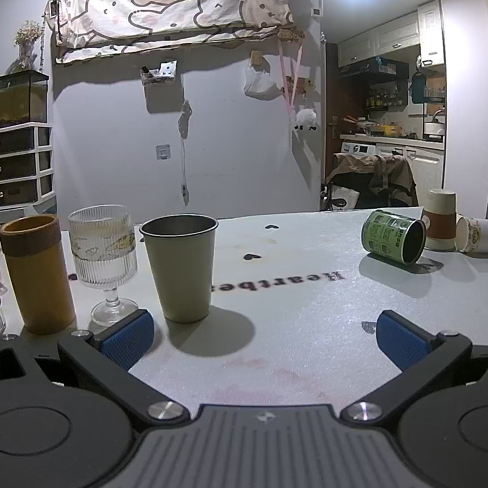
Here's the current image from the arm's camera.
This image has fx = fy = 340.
Input: Taking horizontal pixel position as a number rising toward the right, does the brown cylinder at <30, 241> score lower than the cup?
Options: yes | no
Output: yes
Input: With the origin at the brown cylinder at <30, 241> and x increasing to the right in the image, is the cup's x coordinate negative or positive?
Options: positive | negative
Output: positive
